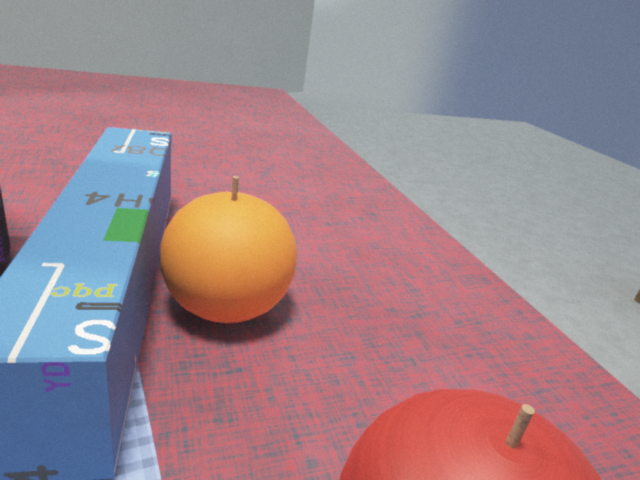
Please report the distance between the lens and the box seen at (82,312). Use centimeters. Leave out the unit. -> 13.6
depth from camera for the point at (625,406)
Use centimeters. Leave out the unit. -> 20.7
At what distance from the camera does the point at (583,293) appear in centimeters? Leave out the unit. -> 211.3
